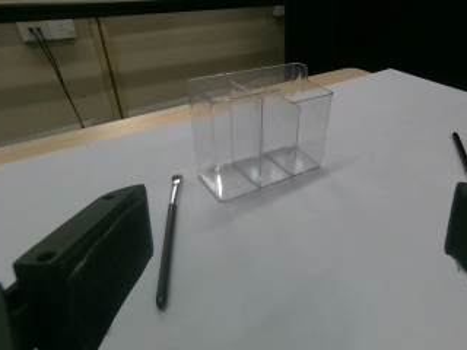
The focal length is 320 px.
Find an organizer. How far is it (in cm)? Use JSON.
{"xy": [259, 107], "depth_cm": 26.2}
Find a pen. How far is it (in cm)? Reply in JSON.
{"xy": [167, 248], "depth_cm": 24.6}
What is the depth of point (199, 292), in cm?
21.8
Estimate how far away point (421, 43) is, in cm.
110.8
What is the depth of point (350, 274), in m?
0.234
